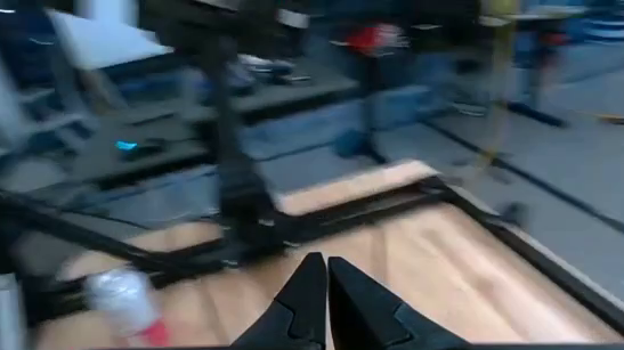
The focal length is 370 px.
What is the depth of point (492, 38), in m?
2.429
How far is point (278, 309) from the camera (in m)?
0.071
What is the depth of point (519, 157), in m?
2.555
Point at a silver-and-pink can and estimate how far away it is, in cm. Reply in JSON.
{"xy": [118, 289], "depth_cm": 44.4}
